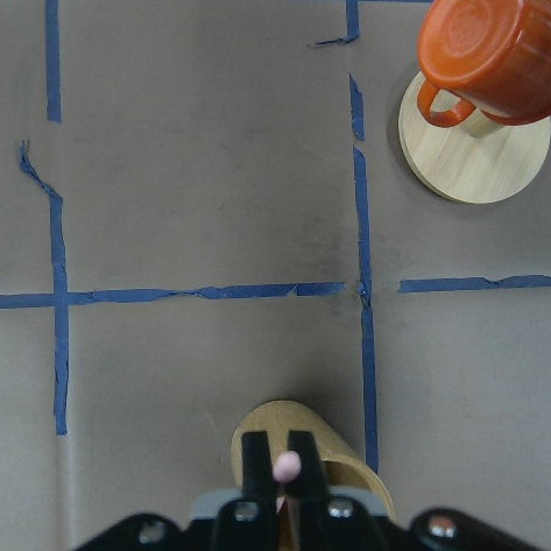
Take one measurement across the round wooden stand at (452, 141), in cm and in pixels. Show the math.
Real size ≈ 12.2 cm
Endpoints: (398, 123), (538, 172)
Size in the image = √((538 - 398)² + (172 - 123)²) = 148 px
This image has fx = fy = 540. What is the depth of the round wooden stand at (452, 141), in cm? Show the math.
Depth = focal length · real size / size in the image = 540 · 12.2 / 148 = 44.5 cm
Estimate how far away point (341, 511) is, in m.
0.112
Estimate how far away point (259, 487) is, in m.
0.125
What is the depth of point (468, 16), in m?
0.291
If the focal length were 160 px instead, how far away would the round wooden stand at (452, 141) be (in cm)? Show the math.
Depth = focal length · real size / size in the image = 160 · 12.2 / 148 = 13.2 cm
